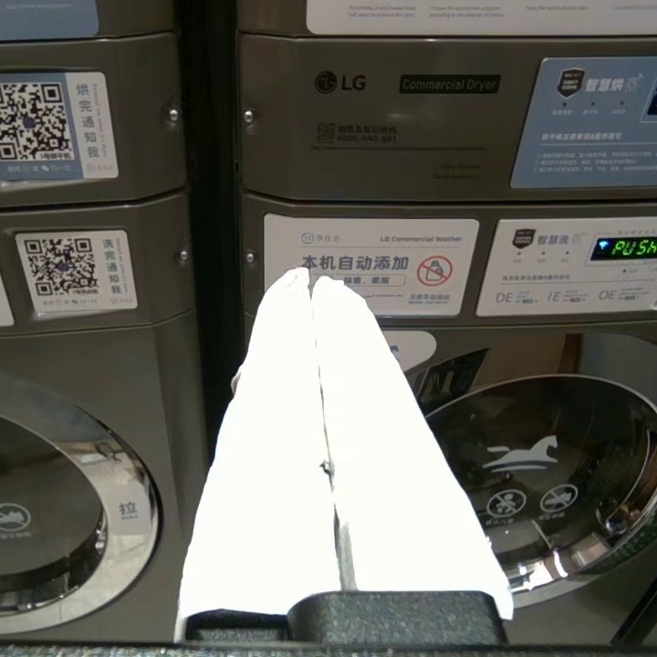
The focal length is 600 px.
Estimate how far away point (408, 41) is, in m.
0.443
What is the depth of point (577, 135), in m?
0.489
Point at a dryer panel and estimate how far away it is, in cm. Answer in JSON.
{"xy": [449, 84], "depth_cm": 46.2}
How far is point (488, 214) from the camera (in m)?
0.533
